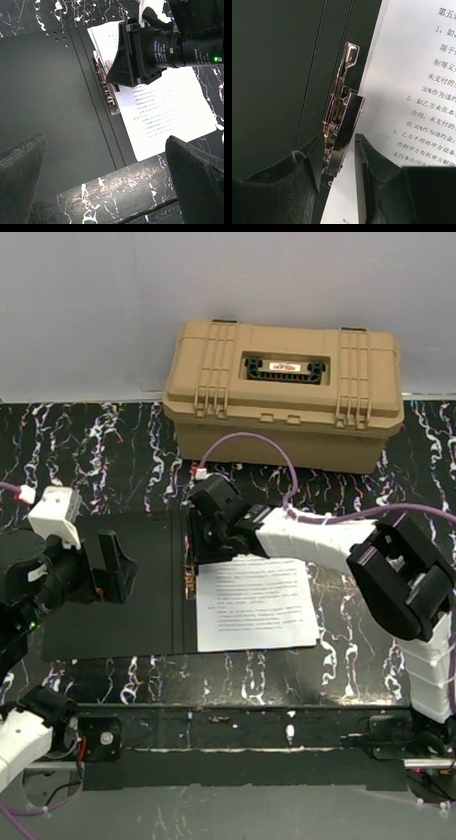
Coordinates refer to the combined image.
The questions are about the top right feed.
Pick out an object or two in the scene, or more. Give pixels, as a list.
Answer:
- shiny metal clip (342, 112)

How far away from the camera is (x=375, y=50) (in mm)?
139

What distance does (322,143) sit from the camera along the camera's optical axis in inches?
5.79

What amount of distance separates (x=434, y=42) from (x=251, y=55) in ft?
0.49

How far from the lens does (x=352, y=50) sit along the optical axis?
0.455 ft

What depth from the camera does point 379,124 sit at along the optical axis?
153mm

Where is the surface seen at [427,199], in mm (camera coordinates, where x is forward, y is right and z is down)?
(31, 13, 13)

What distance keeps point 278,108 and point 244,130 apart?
0.187 feet

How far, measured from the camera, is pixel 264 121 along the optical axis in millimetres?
201

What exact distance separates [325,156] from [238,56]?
0.400 feet

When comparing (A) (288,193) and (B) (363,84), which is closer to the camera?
(A) (288,193)

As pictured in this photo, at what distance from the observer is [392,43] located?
13.4cm

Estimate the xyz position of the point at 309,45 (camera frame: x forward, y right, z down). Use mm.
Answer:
(159, -26, -51)

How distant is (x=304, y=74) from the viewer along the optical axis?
0.17 metres

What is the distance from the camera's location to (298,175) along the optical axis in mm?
80

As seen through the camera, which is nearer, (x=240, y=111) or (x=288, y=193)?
(x=288, y=193)

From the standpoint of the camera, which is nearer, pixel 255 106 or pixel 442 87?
pixel 442 87

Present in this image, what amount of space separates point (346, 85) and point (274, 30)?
7.5 centimetres
